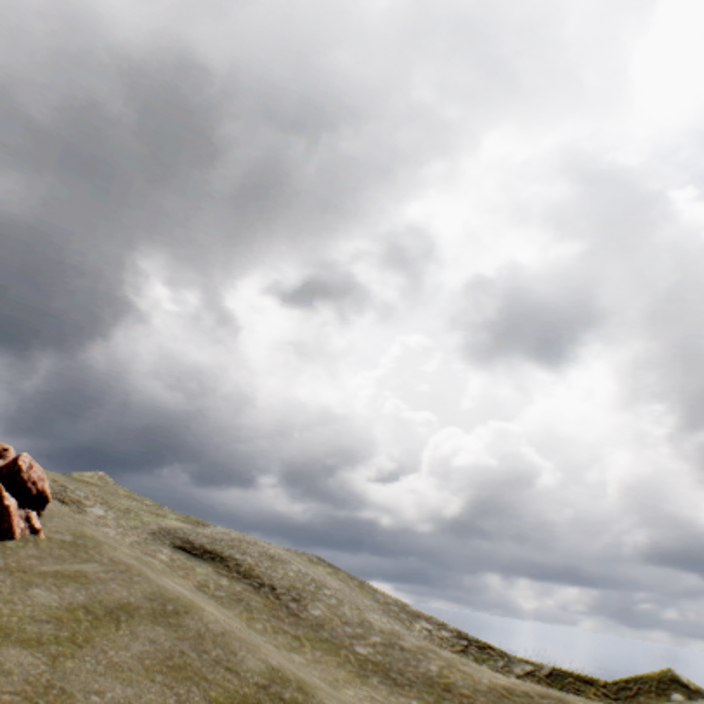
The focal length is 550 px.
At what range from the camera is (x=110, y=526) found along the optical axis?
35671 mm

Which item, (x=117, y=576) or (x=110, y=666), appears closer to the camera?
(x=110, y=666)

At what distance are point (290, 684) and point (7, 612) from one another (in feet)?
18.1

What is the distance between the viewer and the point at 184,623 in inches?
447

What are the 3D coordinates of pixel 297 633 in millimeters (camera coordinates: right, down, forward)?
(-2925, 13906, 27052)

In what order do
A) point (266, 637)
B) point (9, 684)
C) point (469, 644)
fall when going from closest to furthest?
point (9, 684) < point (266, 637) < point (469, 644)

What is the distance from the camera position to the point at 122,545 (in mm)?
15951

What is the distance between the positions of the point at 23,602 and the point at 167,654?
9.16 ft

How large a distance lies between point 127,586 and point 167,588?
4.86 feet

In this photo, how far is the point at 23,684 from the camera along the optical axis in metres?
7.16

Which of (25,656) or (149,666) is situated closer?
(25,656)

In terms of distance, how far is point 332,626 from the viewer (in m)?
29.0

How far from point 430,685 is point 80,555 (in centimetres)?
1946

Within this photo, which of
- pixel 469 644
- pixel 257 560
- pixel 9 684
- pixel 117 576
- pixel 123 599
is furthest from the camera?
pixel 469 644

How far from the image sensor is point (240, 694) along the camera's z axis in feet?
32.1

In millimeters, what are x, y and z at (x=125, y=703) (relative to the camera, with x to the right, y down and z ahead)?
(-3495, 5367, 8007)

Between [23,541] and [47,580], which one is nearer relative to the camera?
[47,580]

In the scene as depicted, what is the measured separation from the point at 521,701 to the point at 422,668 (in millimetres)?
4364

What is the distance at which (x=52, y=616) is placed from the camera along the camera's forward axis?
9.23m

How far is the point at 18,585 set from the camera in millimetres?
9588

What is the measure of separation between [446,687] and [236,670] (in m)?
18.8

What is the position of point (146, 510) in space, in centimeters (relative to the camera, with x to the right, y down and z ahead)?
(-2119, 1621, 5372)

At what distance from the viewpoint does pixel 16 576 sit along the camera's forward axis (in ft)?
32.3
